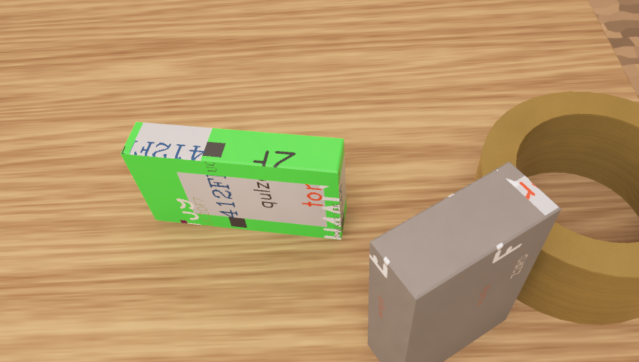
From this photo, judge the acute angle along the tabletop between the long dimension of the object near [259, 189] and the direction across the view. roughly 9°
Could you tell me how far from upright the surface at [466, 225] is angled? roughly 90°
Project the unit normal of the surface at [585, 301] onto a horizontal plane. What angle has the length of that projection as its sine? roughly 90°
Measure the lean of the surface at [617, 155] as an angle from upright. roughly 0°
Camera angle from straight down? roughly 38°
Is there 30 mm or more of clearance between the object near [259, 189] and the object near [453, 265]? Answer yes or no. yes
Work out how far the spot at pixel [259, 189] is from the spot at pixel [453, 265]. roughly 121 mm
